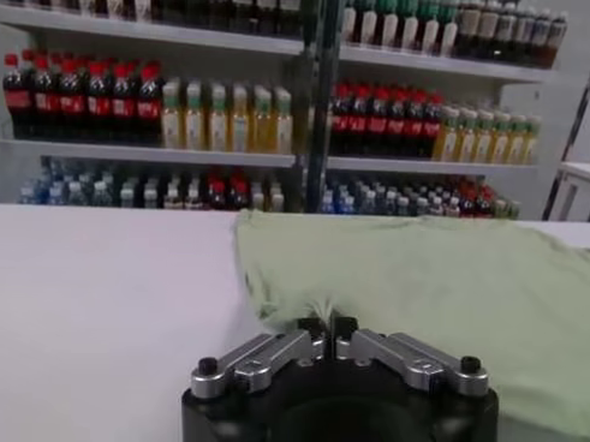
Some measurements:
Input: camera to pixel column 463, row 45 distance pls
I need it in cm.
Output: approx. 137.6 centimetres
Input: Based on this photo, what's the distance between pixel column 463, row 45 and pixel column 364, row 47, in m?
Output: approx. 0.374 metres
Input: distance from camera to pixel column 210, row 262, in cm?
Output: approx. 50.1 centimetres
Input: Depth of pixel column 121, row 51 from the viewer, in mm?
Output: approx. 1416 millimetres
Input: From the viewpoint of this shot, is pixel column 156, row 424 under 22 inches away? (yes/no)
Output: yes
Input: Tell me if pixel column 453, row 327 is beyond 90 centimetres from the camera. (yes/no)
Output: no
